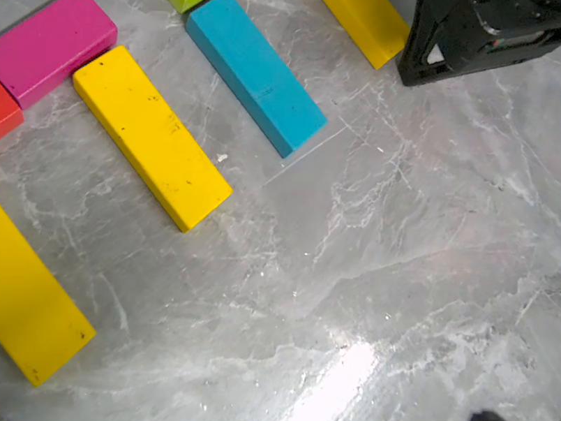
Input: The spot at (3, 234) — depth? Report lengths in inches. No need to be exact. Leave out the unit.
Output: 8
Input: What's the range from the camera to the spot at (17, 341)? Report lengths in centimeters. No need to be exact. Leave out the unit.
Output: 19
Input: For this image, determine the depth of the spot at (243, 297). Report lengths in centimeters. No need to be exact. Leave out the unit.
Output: 24
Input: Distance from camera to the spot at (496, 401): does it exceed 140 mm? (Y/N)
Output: Y
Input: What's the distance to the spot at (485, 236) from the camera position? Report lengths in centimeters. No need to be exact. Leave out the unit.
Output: 30
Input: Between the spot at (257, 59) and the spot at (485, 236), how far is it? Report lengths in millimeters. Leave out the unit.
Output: 174
